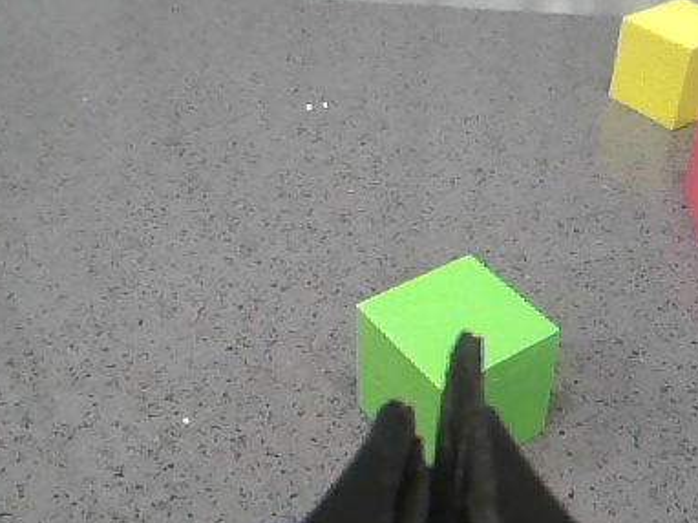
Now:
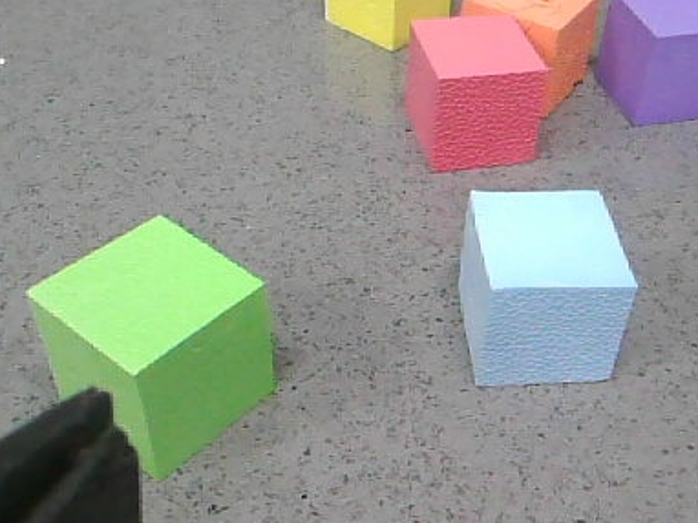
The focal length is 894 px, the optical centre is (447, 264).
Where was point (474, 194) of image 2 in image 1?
out of view
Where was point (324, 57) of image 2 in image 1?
[606, 130]
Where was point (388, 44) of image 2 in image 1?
[669, 123]
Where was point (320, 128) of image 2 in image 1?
[599, 195]
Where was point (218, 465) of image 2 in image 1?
hidden
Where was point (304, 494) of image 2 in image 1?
out of view
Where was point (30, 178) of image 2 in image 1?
[342, 208]
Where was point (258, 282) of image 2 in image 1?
[554, 328]
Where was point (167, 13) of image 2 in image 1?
[465, 77]
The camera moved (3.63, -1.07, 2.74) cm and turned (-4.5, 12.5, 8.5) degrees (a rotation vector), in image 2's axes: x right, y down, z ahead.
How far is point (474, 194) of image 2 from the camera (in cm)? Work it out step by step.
Match in image 1: out of view, so can't triangulate
Depth by eye ≈ 38.5 cm
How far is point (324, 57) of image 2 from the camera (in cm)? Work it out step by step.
Match in image 1: (606, 130)
Lens distortion: small
Corrected for the turn = (606, 130) rotated by (4.5, -12.5, -8.5) degrees = (384, 52)
Shift in x = 384 - 324 = 60 px
Pixels from centre = 384 - 447 = -63 px
Depth = (focal length * move right - pixels from centre * move ahead) / shift = (894 * 3.63 - (-63) * 2.74) / 60 = (3245.22 - (-172.62)) / 60 = 3417.84 / 60 = 57.0 cm
